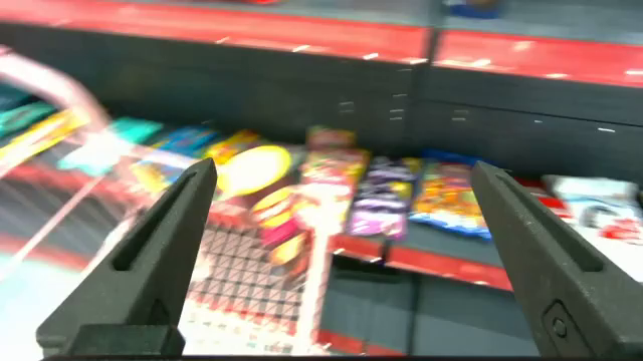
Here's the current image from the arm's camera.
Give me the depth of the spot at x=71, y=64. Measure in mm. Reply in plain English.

In this image, the depth of the spot at x=71, y=64 is roughly 922 millimetres.

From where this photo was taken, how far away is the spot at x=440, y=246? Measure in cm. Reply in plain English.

The camera is separated from the spot at x=440, y=246 by 63.6 centimetres.

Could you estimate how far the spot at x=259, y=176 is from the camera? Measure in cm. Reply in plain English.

The camera is separated from the spot at x=259, y=176 by 35.5 centimetres.

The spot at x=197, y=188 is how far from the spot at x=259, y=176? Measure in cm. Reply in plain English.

Going straight from the spot at x=259, y=176 to the spot at x=197, y=188 covers 25.0 centimetres.

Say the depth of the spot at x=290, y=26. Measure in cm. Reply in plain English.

In this image, the depth of the spot at x=290, y=26 is roughly 40.2 centimetres.

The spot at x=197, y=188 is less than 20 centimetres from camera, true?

Yes

